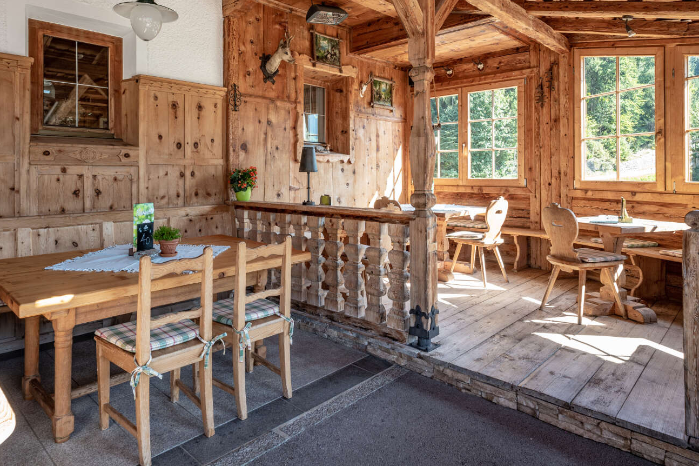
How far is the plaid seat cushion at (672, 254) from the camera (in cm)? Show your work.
Endpoints: (659, 252), (682, 252)
True span ≈ 20.6 cm
Apparent span = 682 − 659 = 23 px
Focal length ≈ 450 px
Depth = focal length × true span ÷ apparent span = 450 × 20.6 ÷ 23 = 403.0 cm
